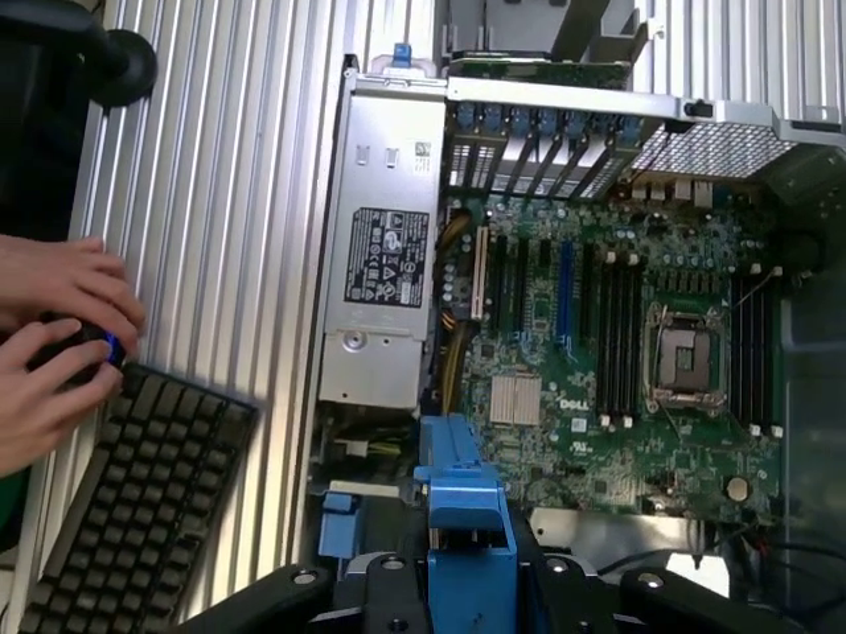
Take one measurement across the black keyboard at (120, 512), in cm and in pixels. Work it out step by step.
Actual size ~ 11.9 cm
Opposite edges: (77, 495), (200, 546)
Size in pixels = sqrt((200 - 77)**2 + (546 - 495)**2) = 133 px
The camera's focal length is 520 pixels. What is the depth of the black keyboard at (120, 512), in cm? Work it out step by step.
Distance = focal length * actual size / size in pixels = 520 * 11.9 / 133 = 46.5 cm
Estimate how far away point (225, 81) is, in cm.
53.6
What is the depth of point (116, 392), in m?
0.47
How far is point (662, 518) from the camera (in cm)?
47.4
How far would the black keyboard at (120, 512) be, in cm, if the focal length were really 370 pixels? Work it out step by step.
Distance = focal length * actual size / size in pixels = 370 * 11.9 / 133 = 33.1 cm
